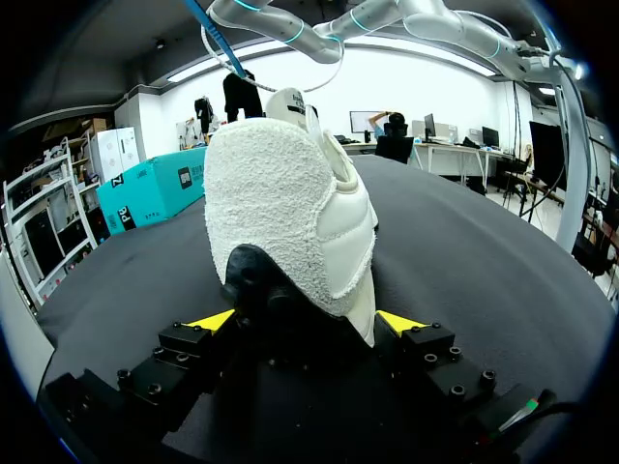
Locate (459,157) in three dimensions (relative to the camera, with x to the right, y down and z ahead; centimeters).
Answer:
(296.3, -155.9, 294.1)

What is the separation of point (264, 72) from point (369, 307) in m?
3.574

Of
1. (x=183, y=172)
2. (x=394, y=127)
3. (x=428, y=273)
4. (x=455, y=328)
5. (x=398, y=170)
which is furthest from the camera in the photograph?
(x=394, y=127)

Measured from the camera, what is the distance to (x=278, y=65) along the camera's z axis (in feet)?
7.702

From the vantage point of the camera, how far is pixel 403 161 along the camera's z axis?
84.55 inches

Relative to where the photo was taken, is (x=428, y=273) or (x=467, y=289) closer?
(x=467, y=289)

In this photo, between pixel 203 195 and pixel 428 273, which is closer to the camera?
pixel 428 273

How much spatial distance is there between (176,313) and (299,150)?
0.161m

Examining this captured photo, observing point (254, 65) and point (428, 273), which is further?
point (254, 65)

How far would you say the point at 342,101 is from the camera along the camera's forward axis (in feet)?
8.592

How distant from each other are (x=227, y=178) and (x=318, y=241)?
40 mm

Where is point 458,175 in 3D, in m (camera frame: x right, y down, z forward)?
(3.012, -1.229, 3.122)

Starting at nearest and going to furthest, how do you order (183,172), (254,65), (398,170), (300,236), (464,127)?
(300,236) → (183,172) → (398,170) → (254,65) → (464,127)

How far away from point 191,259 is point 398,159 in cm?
241.5

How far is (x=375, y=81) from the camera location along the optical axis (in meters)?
2.434

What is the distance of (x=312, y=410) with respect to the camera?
0.072m

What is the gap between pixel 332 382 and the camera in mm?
86

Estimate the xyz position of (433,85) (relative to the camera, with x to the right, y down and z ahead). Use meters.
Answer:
(2.232, -2.687, 2.338)

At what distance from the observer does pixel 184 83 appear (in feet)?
7.784

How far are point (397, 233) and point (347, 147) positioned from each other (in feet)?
8.377

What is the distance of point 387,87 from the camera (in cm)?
246.6

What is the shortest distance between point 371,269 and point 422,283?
0.045m

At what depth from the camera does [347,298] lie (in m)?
0.081
